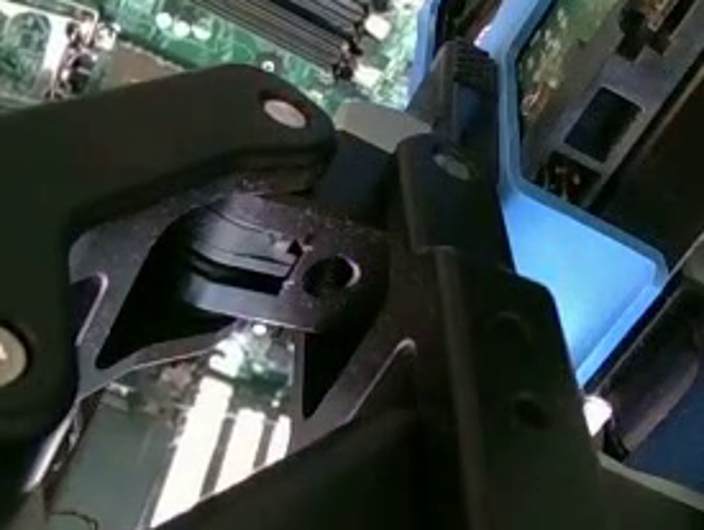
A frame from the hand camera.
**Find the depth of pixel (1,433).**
6.8 centimeters.

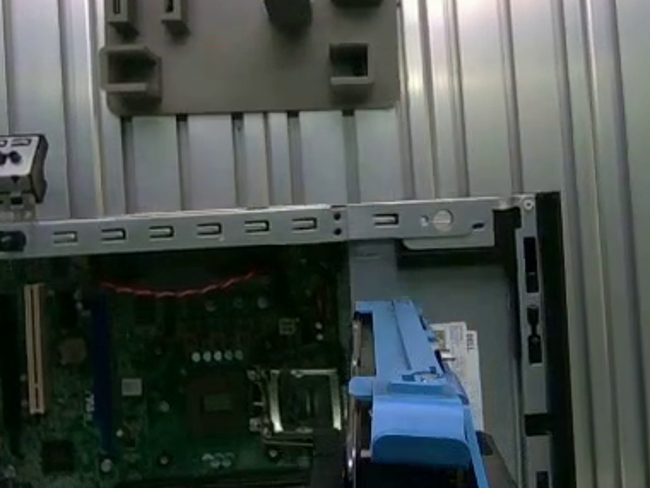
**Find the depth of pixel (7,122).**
49.4 centimeters.

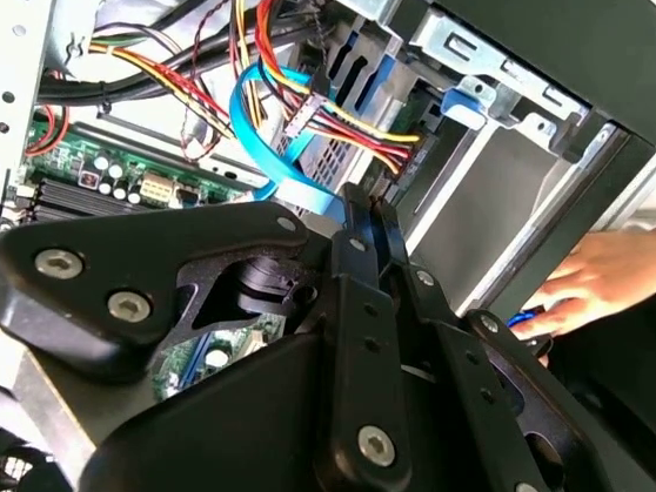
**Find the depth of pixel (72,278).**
6.9 centimeters.

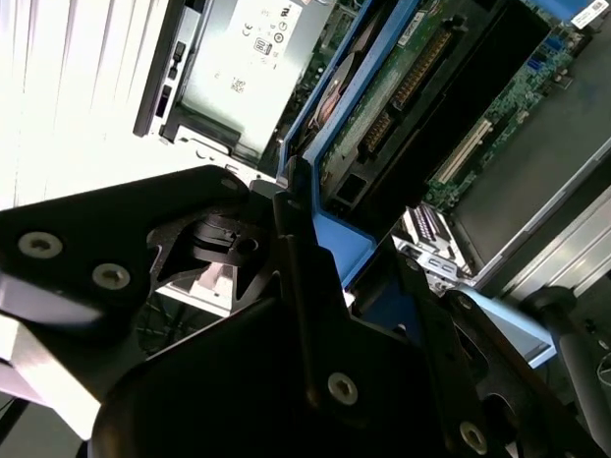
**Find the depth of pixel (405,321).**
10.4 centimeters.

